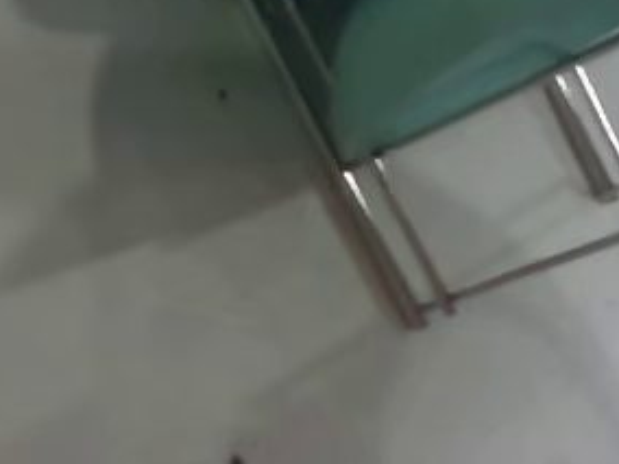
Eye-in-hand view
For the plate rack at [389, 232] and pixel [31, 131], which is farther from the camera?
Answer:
plate rack at [389, 232]
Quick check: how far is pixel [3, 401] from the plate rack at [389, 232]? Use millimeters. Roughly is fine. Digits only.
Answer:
105
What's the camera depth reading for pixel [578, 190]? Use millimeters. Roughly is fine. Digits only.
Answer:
356
